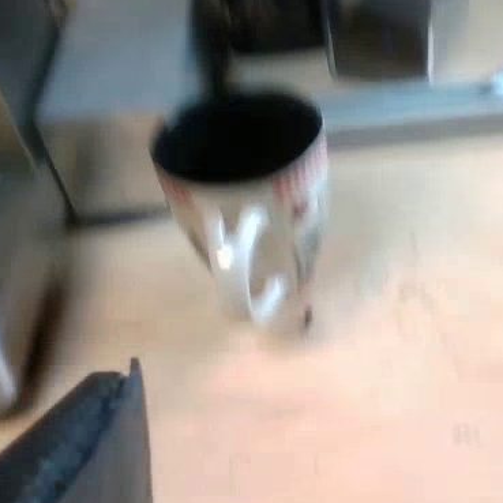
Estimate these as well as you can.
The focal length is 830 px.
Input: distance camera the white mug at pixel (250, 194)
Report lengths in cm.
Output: About 36 centimeters
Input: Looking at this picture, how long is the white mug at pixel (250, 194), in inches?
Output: About 4 inches
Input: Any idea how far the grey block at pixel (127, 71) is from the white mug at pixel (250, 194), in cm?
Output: About 17 centimeters
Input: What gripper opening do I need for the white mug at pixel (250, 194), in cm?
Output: About 7 centimeters
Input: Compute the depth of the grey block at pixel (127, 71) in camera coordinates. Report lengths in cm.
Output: About 48 centimeters
